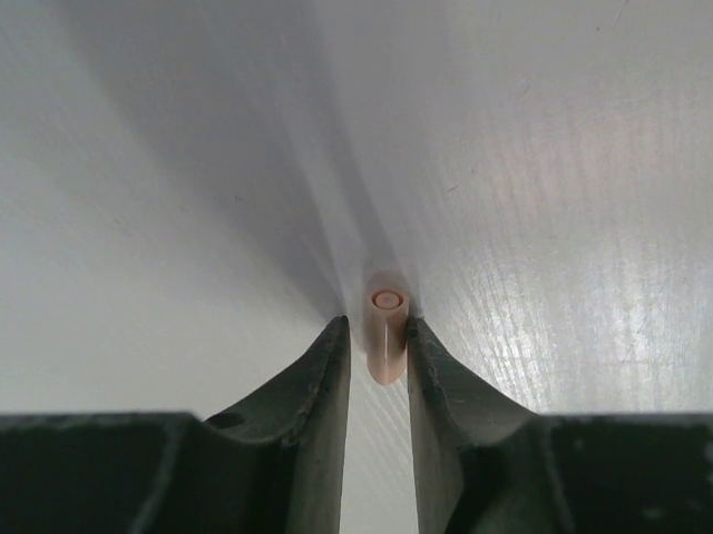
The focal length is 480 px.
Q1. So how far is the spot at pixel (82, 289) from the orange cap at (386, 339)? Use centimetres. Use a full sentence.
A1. As the crow flies, the spot at pixel (82, 289) to the orange cap at (386, 339) is 9.5 cm.

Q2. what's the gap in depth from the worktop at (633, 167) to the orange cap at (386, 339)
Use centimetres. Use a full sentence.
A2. Subtracting the depth of the worktop at (633, 167) from that of the orange cap at (386, 339) gives 3.4 cm.

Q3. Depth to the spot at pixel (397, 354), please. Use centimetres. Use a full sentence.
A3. Along the camera's viewing axis, the spot at pixel (397, 354) is 15.2 cm out.

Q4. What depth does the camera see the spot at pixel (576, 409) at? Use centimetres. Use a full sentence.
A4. Seen from the camera, the spot at pixel (576, 409) lies at a depth of 16.9 cm.

